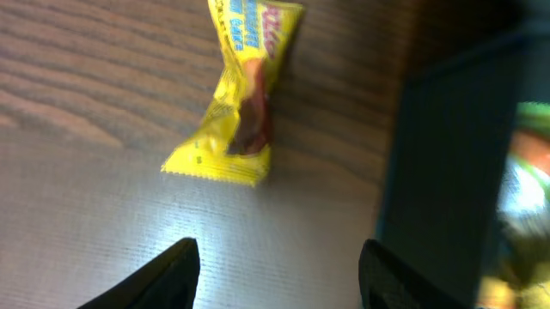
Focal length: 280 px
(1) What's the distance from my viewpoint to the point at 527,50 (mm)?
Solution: Around 88 millimetres.
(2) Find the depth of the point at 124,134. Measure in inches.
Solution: Around 6 inches.
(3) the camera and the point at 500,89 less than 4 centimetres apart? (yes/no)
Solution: No.
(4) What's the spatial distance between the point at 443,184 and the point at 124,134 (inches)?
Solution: Around 7 inches.
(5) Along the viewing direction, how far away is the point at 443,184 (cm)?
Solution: Around 12 centimetres.
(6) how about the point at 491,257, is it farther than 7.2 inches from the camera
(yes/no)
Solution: No.
